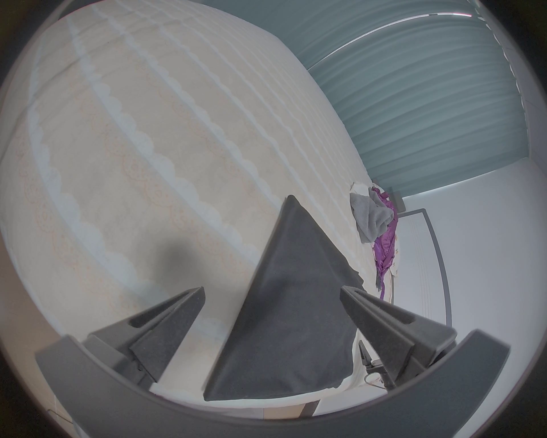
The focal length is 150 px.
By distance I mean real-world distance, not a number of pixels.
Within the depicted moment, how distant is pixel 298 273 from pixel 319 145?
34.3cm

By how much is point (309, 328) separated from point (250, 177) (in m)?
0.203

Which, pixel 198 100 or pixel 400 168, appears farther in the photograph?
pixel 400 168

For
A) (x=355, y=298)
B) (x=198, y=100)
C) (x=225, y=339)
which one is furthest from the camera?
(x=198, y=100)

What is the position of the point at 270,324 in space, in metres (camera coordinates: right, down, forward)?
(-0.002, 0.104, 0.127)

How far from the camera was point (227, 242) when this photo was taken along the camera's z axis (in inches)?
5.12

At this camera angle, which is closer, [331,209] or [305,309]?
[305,309]

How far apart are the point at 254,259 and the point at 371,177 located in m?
1.839

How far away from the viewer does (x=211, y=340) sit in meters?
0.094

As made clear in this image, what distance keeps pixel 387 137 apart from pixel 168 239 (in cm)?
174.9

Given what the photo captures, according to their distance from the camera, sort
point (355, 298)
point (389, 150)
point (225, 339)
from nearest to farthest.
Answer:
point (355, 298) < point (225, 339) < point (389, 150)

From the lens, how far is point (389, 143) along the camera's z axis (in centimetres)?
111.8

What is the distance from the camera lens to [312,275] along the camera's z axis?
0.188 meters

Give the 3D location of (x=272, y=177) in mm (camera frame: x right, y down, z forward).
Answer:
(-1, -56, 195)

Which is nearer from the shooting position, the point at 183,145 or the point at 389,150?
the point at 183,145

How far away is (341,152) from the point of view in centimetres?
55.2

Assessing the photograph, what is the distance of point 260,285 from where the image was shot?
0.433 ft

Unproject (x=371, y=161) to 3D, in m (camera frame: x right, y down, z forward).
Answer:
(1.057, -0.622, 1.343)

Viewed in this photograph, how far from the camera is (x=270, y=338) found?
0.122 m

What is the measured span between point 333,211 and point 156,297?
33.1 centimetres

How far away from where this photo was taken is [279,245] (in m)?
0.159

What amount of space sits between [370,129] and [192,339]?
1728 mm

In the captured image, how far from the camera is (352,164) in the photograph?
663 millimetres
